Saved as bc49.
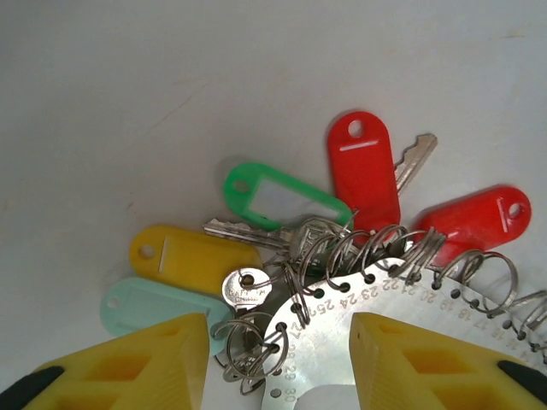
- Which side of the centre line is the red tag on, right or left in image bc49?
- right
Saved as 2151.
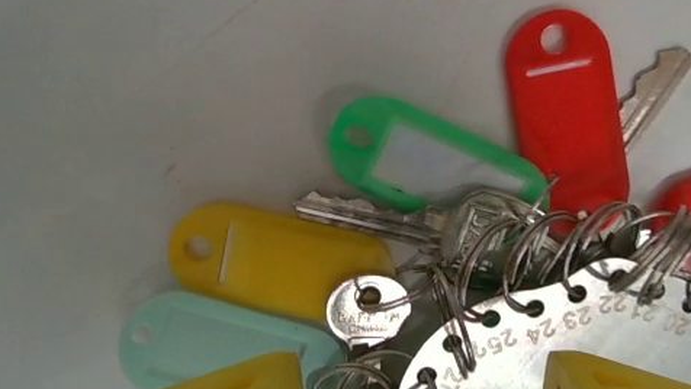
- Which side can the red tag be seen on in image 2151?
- right
